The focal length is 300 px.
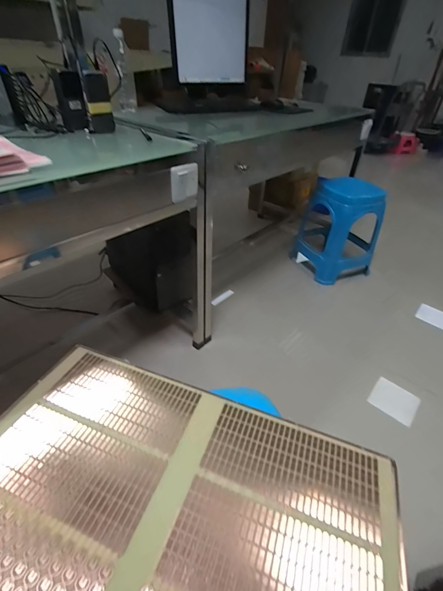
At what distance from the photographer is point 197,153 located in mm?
739

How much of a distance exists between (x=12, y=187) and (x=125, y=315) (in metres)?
0.77

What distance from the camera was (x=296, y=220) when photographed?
6.467 ft

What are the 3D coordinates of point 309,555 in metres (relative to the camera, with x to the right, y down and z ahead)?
(0.103, 0.305, 0.349)

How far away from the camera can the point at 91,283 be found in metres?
1.38

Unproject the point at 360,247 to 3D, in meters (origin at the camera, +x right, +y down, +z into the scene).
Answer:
(0.728, -0.252, 1.558)

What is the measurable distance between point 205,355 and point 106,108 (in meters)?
0.86

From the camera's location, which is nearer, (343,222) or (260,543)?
(260,543)

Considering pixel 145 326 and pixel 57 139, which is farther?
pixel 145 326

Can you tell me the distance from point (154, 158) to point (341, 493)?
71.2cm

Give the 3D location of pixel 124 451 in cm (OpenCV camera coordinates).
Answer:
(-14.0, 22.5, 42.8)

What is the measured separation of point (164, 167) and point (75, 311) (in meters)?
0.90

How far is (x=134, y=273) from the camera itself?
1.36m

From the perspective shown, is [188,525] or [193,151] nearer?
[188,525]

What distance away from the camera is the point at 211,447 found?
0.44 m

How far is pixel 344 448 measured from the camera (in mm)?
447

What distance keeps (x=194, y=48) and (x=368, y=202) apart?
100.4cm

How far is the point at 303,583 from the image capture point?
0.33 metres

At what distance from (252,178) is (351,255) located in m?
0.84

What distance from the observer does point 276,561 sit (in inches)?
13.45

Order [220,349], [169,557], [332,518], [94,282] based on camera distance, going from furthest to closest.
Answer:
[94,282] → [220,349] → [332,518] → [169,557]

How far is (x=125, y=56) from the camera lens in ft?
3.47

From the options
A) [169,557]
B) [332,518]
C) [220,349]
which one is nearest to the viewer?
[169,557]
